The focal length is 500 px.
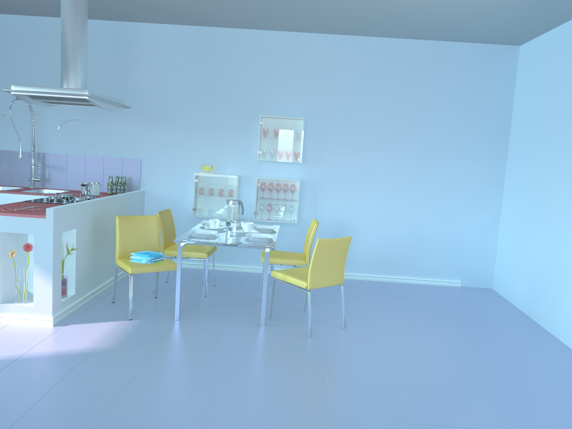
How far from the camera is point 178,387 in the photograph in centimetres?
260

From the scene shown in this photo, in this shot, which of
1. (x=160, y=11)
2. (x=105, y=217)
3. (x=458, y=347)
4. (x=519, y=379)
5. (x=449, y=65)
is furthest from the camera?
(x=449, y=65)

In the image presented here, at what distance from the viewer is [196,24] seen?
497cm

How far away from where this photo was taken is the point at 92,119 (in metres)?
5.15

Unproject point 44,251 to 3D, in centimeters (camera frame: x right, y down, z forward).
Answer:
(-160, 24, 329)

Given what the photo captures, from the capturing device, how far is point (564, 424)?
248 centimetres

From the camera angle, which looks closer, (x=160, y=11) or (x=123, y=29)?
(x=160, y=11)

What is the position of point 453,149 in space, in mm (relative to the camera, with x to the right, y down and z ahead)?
(1722, -664, 5098)

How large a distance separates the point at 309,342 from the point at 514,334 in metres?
1.66

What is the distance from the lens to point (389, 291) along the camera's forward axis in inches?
191

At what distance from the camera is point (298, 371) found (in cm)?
289

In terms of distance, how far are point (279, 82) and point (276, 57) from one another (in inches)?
9.7

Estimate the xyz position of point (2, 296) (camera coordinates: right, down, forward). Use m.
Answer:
(-1.93, 0.56, 3.37)

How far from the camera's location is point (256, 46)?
503 cm

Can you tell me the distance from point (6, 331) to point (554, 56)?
4699mm

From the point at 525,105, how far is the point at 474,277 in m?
1.81

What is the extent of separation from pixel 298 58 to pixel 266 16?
643mm

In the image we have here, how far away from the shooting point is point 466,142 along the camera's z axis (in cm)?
509

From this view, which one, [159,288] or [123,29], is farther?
[123,29]

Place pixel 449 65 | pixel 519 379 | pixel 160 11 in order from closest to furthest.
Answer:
pixel 519 379 < pixel 160 11 < pixel 449 65

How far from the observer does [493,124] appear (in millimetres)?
5060

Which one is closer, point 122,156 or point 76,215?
point 76,215

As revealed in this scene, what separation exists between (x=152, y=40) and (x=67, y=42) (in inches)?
47.2
